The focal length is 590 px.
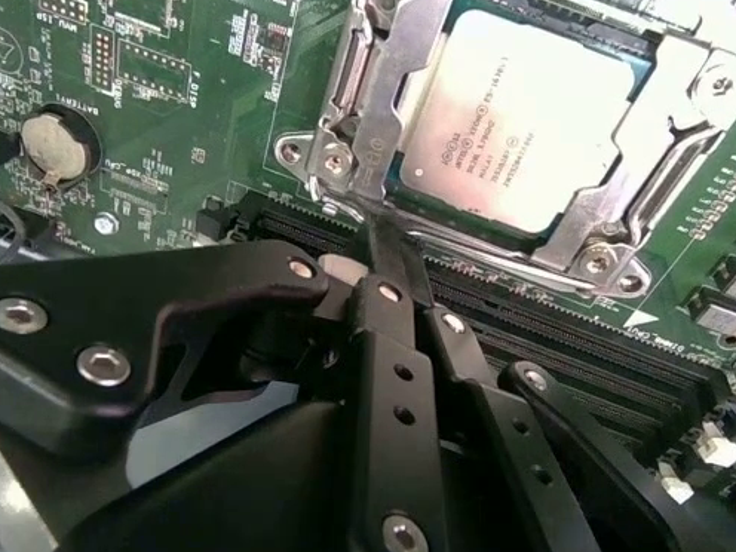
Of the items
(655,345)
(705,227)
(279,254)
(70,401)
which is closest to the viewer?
(70,401)

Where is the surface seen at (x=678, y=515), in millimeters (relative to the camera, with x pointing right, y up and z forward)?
(51, -39, 97)

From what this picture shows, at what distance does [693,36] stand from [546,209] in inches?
1.79

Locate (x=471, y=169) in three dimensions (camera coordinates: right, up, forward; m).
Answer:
(0.024, 0.025, 0.140)

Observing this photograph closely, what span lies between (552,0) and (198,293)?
0.091 metres

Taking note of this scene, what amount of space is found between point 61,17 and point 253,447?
0.132 m

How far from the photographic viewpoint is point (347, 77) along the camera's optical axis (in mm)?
135

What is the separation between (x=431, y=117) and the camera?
135mm

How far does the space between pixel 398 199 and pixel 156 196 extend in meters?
0.074

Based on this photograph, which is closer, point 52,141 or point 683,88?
point 683,88

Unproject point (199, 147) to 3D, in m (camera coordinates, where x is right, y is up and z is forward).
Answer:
(-0.047, 0.036, 0.161)

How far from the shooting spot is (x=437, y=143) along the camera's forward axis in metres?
0.138

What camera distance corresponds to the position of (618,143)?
130mm

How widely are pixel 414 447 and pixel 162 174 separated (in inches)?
4.87

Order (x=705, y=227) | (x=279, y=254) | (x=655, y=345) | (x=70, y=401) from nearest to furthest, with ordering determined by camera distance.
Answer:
(x=70, y=401), (x=279, y=254), (x=705, y=227), (x=655, y=345)

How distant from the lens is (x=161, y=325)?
0.266ft

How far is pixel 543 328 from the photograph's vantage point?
16.9cm

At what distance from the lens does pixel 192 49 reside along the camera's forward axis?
14.6cm

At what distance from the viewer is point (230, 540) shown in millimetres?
62

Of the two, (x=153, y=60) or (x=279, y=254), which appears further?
(x=153, y=60)

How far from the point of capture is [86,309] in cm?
7.7

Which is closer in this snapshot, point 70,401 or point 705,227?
point 70,401

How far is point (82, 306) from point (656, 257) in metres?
0.134
